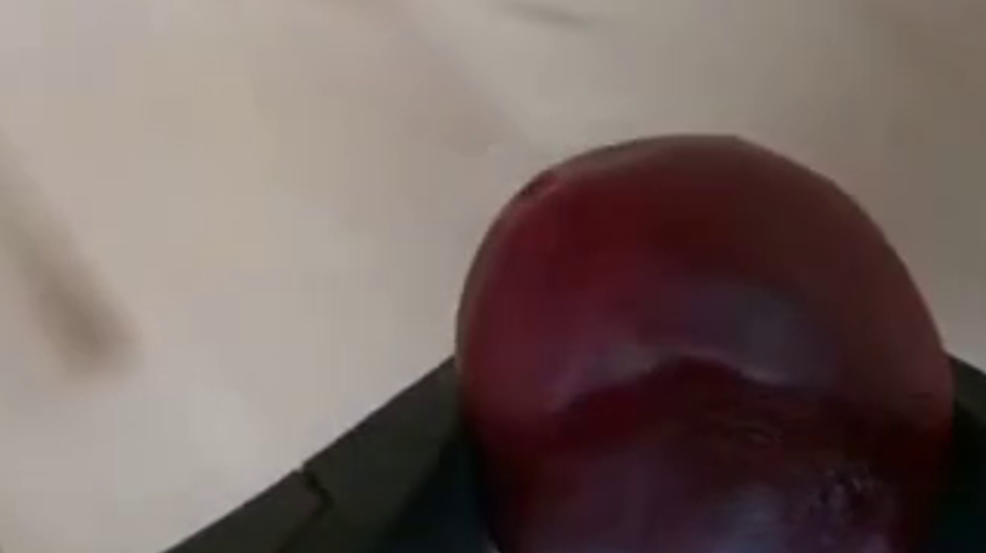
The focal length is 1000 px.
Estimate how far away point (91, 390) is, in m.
0.20
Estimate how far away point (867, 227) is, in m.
0.09
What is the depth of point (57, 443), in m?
0.21
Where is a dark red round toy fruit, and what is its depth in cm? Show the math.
Position in the image: (703, 387)
Endpoints: (464, 415), (950, 364)
Span in pixels = sqrt((950 - 464)**2 + (415 - 364)**2) = 489 px
Physical span ~ 4.2 cm
Distance = focal length * physical span / span in pixels = 1000 * 4.2 / 489 = 8.6 cm
